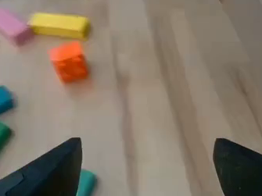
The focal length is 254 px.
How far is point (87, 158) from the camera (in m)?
0.219
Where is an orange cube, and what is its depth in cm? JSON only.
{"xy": [69, 60], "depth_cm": 24.7}
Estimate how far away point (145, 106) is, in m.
0.242
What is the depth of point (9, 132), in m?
0.233
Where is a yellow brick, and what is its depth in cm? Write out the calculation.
Pixel: (60, 23)
Edge pixels: (30, 22), (88, 28)
Size in pixels = √((88 − 30)² + (28 − 22)²) = 58 px
Physical size ≈ 7.3 cm
Depth = focal length × physical size ÷ size in pixels = 254 × 7.3 ÷ 58 = 32.0 cm
